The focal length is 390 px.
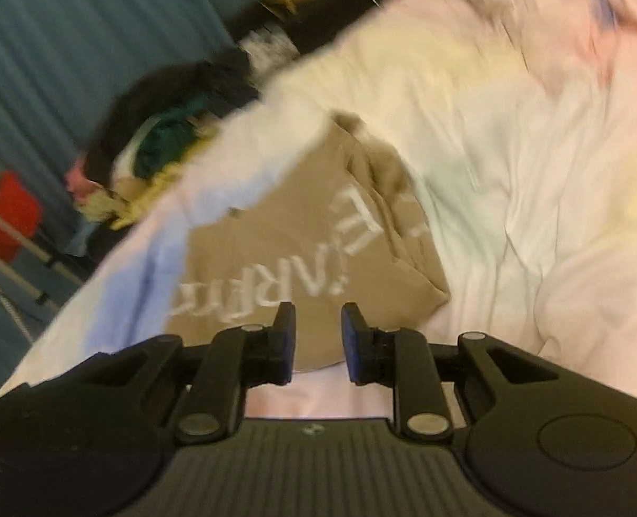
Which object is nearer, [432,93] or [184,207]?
[432,93]

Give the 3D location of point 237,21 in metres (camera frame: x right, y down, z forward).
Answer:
(-0.330, -0.950, 1.342)

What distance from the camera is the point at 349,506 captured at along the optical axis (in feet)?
0.149

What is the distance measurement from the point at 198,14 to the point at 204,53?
168 millimetres

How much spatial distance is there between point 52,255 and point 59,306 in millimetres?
231

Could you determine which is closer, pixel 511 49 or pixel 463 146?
pixel 463 146

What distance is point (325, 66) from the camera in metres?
0.496

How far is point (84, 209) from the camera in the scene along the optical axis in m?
1.197

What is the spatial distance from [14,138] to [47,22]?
18.22 inches

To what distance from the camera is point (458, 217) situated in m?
0.282

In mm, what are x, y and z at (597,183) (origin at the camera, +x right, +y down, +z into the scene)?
(206, -50, 230)

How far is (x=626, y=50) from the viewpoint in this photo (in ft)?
0.829

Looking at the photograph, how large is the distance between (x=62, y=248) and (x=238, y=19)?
1.135 m

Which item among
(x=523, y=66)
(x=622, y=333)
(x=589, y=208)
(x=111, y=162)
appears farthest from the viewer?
(x=111, y=162)

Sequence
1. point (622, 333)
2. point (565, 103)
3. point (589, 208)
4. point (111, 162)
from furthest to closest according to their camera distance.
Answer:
point (111, 162)
point (565, 103)
point (589, 208)
point (622, 333)

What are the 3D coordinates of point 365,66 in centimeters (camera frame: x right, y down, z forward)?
(6.1, -24.1, 44.9)

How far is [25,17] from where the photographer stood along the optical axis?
924mm

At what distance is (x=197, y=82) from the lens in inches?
41.09

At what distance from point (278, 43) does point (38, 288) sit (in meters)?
1.164

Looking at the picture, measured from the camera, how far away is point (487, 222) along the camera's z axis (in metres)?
0.271

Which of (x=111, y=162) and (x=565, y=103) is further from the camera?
(x=111, y=162)

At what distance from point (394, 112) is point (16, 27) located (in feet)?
4.880

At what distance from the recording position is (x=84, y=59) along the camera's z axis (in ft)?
3.742
